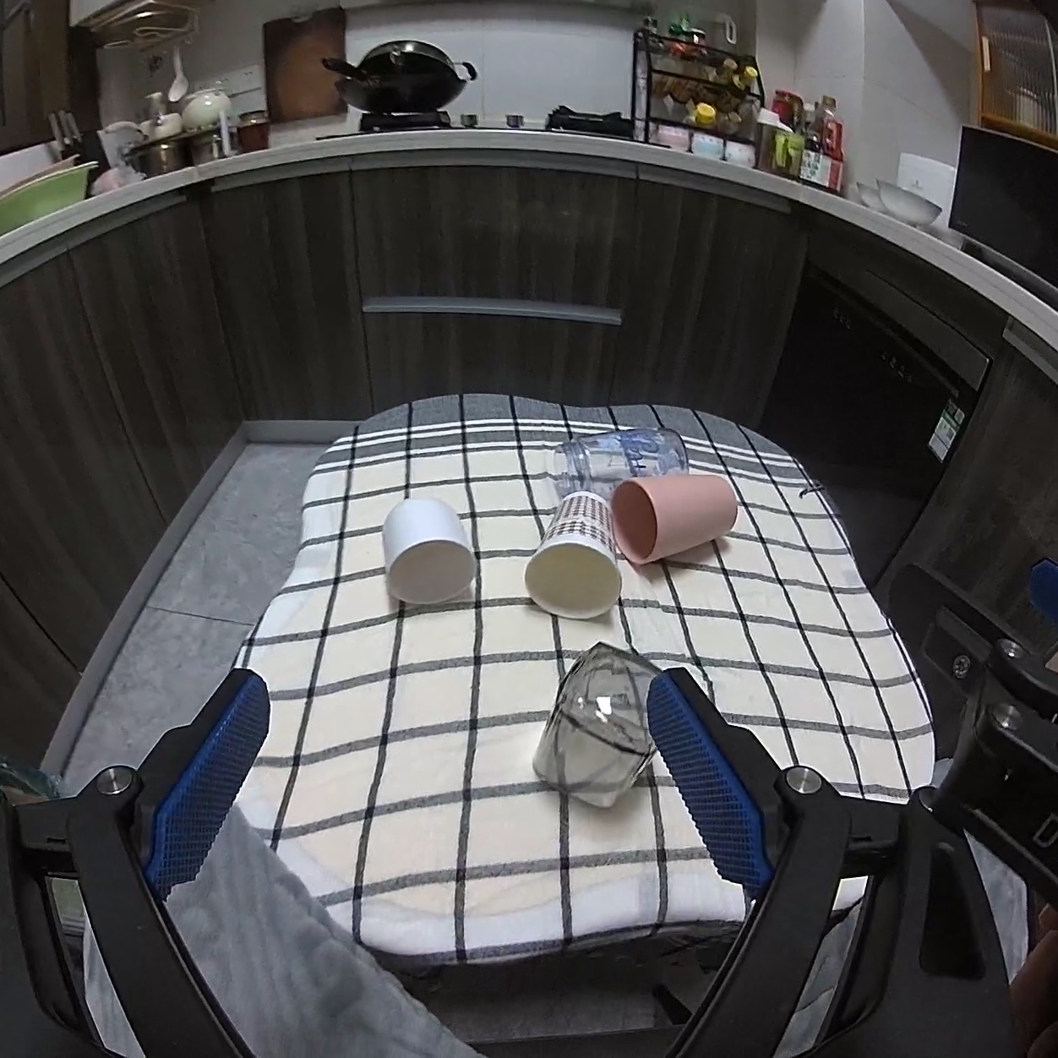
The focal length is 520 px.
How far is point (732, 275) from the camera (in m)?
0.940
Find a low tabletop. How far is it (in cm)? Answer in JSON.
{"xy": [879, 695], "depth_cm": 32.4}
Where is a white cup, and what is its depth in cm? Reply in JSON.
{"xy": [427, 552], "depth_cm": 37.7}
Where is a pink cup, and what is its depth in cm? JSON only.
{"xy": [672, 518], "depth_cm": 40.5}
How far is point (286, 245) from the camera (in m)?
1.022
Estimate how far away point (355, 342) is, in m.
1.193
